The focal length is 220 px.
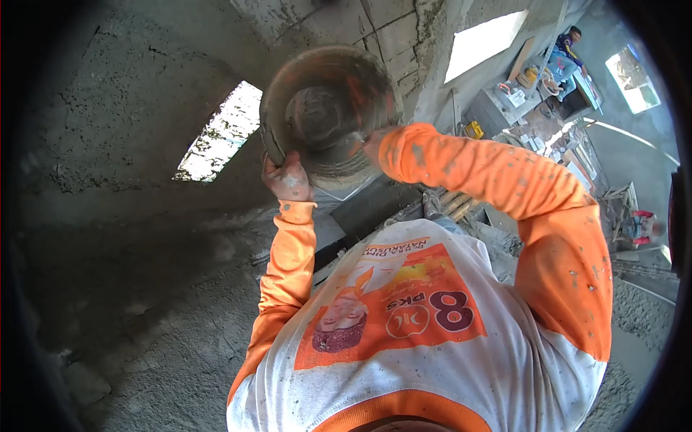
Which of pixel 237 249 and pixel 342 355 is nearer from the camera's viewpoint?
pixel 342 355

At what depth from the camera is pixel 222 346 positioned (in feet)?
2.39

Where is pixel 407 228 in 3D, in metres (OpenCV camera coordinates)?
(0.116, 0.012, 0.431)

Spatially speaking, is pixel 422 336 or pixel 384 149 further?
pixel 384 149

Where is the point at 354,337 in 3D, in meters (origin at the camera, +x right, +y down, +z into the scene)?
(0.005, 0.105, 0.181)

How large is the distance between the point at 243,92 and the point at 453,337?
628mm

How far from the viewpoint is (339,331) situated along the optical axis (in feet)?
0.63

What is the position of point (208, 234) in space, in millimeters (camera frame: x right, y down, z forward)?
(-750, 68, 1004)

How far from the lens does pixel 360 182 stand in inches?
15.66

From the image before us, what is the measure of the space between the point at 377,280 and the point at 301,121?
38.2cm

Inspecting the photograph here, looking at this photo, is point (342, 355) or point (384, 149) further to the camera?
point (384, 149)

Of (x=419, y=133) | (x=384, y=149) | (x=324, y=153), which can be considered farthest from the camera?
(x=324, y=153)

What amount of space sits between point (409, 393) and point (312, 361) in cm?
9.5

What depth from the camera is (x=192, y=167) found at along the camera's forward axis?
0.54m

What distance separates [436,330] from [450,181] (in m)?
0.16

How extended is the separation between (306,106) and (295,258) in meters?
0.33

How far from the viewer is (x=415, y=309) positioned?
0.615 feet

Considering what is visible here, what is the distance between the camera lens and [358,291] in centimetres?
26.4

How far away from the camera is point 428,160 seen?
23.5 cm

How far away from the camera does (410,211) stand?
124.7cm

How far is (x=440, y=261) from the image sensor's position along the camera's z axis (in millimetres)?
287

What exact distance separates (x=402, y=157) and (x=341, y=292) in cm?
18.1

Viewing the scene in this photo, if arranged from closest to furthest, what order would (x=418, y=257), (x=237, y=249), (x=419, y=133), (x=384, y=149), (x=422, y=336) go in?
(x=422, y=336) < (x=419, y=133) < (x=384, y=149) < (x=418, y=257) < (x=237, y=249)
